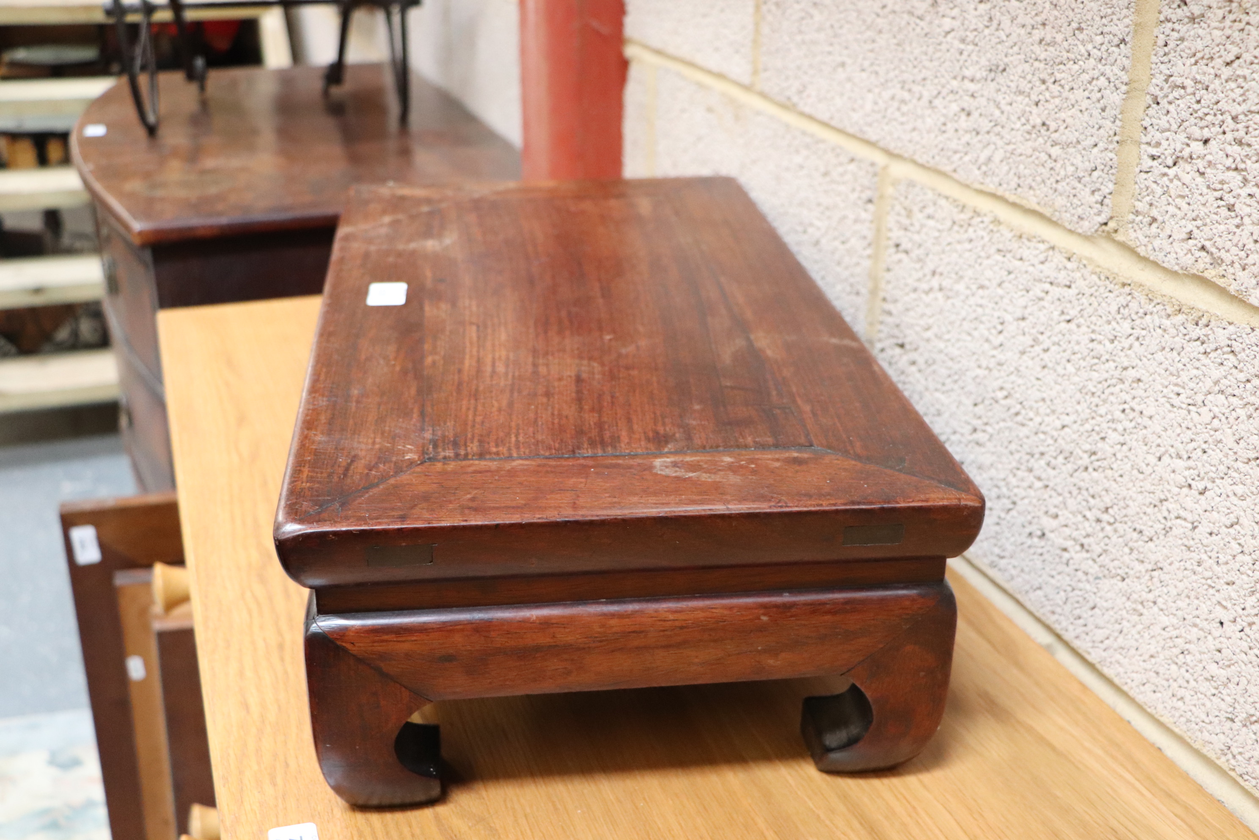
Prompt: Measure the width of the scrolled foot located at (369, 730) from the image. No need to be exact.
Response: Somewhere near 61 millimeters.

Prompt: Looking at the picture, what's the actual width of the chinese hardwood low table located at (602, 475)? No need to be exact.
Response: My estimate is 349 millimeters.

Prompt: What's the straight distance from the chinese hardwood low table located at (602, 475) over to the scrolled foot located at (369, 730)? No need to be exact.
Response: ~175 millimeters

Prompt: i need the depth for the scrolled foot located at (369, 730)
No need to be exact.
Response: Depth: 873 millimeters.

